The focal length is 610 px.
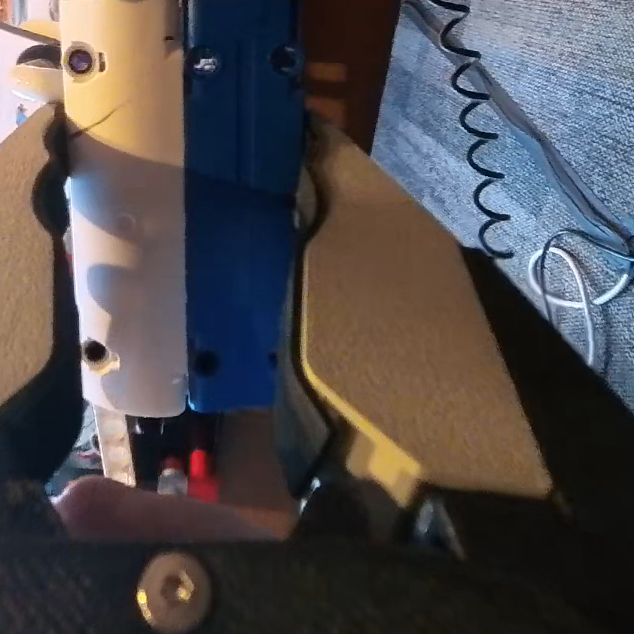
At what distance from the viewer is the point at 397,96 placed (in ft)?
6.014

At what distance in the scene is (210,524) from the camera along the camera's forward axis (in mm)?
110

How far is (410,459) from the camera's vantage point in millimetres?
72

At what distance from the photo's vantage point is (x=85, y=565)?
55 mm

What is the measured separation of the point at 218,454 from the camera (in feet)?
0.615

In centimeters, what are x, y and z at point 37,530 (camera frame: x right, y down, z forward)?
(-2.7, 2.0, 5.9)

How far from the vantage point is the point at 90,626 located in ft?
0.171

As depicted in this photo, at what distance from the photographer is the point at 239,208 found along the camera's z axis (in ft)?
0.401

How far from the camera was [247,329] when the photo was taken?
13.4 centimetres

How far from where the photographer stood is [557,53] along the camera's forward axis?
1157 millimetres
